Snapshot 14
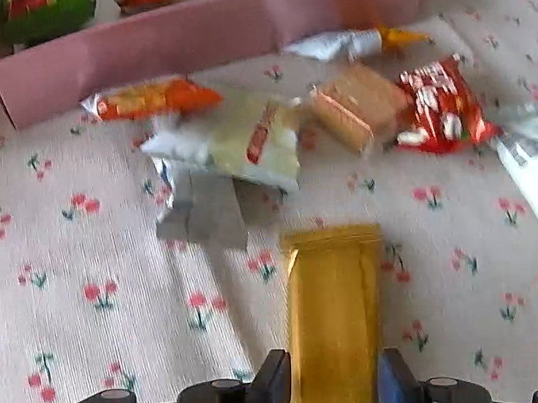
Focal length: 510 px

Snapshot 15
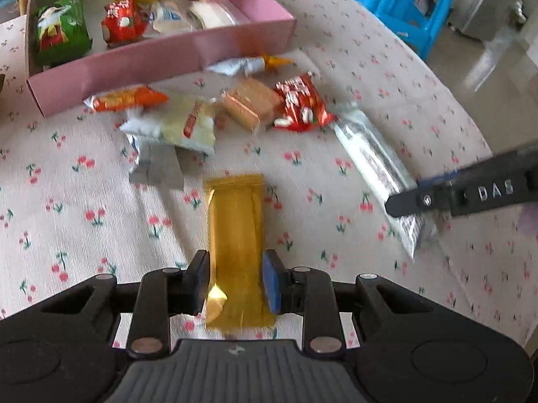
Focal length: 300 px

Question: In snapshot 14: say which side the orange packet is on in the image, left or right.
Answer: Left.

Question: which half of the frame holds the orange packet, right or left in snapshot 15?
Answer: Left.

